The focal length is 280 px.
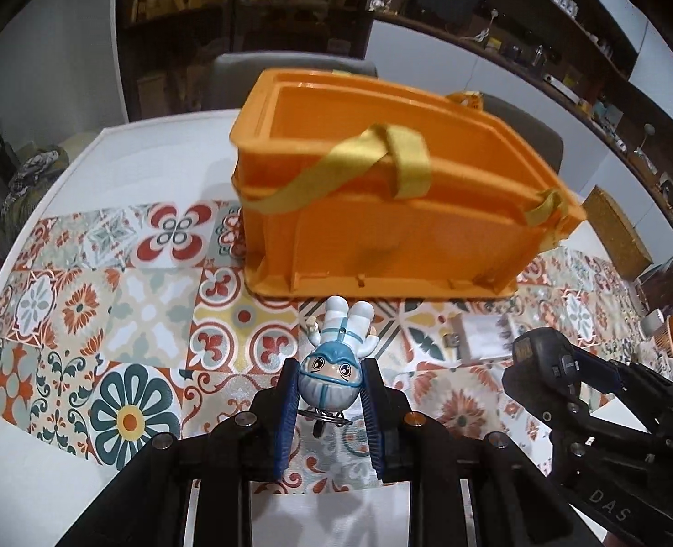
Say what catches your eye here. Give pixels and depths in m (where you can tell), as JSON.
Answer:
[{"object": "small white-and-blue toy figure keychain", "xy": [333, 374], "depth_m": 0.104}, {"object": "open orange crate", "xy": [392, 214], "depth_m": 0.176}, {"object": "cork block", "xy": [616, 233]}]

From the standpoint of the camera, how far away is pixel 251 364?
0.203 metres

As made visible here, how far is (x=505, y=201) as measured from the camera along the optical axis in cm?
16.5

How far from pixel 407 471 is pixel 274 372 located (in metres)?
0.159

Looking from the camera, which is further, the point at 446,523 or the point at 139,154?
the point at 139,154

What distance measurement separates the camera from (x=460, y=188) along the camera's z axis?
0.156 metres

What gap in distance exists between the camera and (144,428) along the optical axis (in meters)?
0.152

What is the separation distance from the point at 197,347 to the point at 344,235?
0.145 meters

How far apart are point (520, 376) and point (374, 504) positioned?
0.139 m

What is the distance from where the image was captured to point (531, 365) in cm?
11.2

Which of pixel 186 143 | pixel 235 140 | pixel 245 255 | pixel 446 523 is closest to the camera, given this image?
pixel 446 523

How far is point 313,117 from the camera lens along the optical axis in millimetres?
270

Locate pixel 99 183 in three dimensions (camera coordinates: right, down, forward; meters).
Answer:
(-0.361, -0.149, 0.302)

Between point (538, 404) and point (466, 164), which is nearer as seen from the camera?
point (538, 404)

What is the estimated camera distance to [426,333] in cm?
24.6

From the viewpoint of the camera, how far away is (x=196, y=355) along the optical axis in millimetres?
197

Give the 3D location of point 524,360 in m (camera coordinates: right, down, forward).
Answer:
(0.099, 0.043, 0.118)

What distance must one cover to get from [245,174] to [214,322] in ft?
0.442
